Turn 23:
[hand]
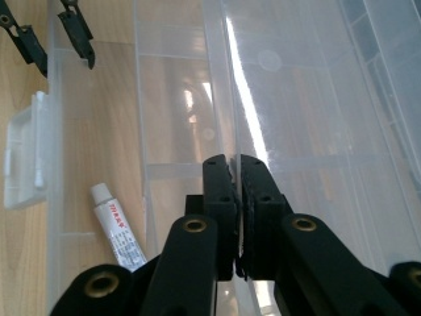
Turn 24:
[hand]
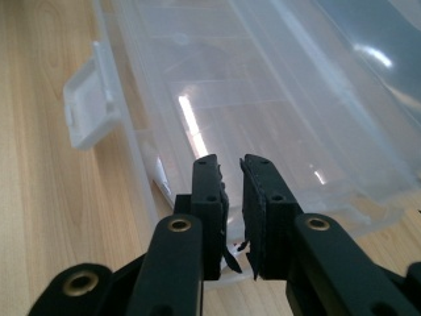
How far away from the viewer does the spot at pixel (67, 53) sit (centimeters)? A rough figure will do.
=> It's about 33 centimetres away.
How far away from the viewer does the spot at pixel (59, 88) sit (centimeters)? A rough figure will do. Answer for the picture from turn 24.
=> 30 centimetres, roughly.
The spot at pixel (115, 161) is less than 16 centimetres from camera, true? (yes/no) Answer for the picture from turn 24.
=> No.
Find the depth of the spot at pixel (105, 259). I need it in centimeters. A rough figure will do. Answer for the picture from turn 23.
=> Around 25 centimetres.
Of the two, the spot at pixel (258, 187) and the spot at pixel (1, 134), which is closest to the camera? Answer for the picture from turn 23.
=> I'd say the spot at pixel (258, 187).
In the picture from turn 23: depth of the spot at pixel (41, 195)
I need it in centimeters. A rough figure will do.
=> I'd estimate 17 centimetres.
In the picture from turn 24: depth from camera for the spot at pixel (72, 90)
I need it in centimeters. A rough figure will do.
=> Estimated at 24 centimetres.
